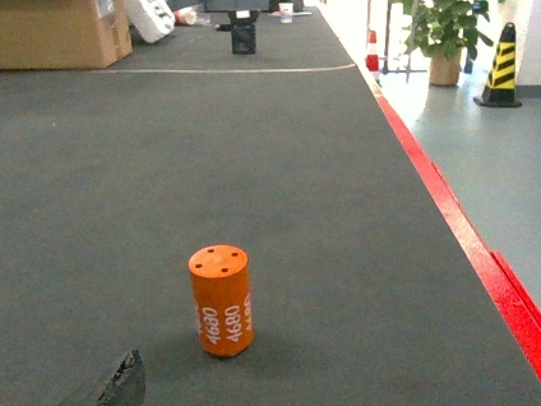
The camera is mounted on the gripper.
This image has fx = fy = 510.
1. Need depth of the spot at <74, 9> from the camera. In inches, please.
57 in
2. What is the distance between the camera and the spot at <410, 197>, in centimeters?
67 cm
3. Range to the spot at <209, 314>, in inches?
15 in
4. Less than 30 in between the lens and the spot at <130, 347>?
yes
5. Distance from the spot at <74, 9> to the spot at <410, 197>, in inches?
46 in
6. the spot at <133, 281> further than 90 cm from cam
no
